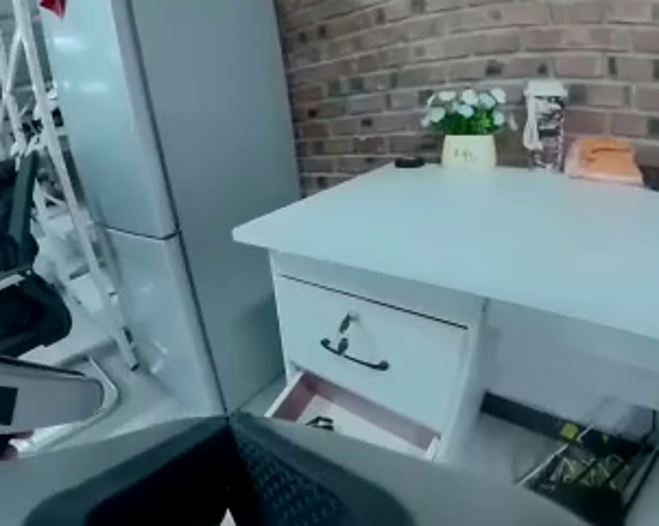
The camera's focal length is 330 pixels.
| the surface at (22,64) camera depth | 33.8 inches |
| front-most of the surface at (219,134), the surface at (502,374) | the surface at (219,134) |
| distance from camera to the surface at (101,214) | 32.0 inches |
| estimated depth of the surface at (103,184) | 28.7 inches |
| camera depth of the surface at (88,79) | 22.6 inches |
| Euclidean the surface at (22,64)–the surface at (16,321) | 44.4 inches |
